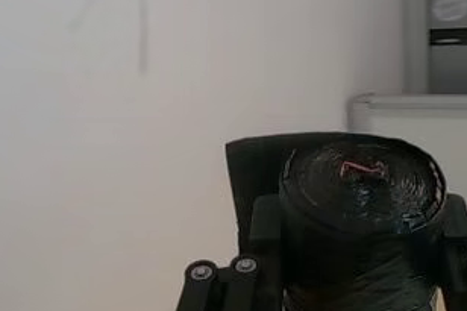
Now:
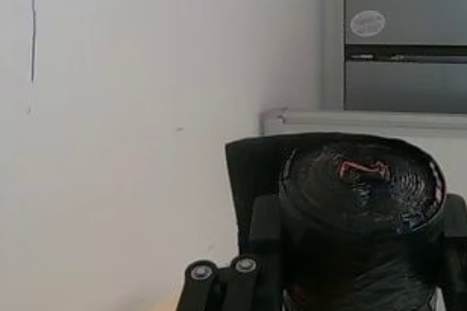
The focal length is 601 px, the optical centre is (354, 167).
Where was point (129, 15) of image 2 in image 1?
[226, 10]
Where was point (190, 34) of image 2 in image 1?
[281, 25]
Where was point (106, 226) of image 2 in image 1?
[209, 206]
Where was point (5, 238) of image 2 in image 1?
[124, 215]
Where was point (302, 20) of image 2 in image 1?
[387, 7]
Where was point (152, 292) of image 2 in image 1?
hidden
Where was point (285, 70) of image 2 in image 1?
[371, 57]
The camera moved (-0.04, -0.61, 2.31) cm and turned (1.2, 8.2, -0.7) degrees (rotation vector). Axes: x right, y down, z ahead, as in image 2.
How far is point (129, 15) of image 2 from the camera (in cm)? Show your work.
Match in image 1: (226, 10)
Lens distortion: small
Without the rotation = (226, 10) rotated by (-1.2, -8.2, 0.7) degrees = (136, 15)
Disparity in x = 136 - 129 = 7 px, too small to triangulate
Depth ≈ 60.3 cm
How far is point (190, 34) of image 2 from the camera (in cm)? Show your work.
Match in image 1: (281, 25)
Lens distortion: small
Without the rotation = (281, 25) rotated by (-1.2, -8.2, 0.7) degrees = (194, 33)
Disparity in x = 194 - 190 = 4 px, too small to triangulate
Depth ≈ 70.9 cm
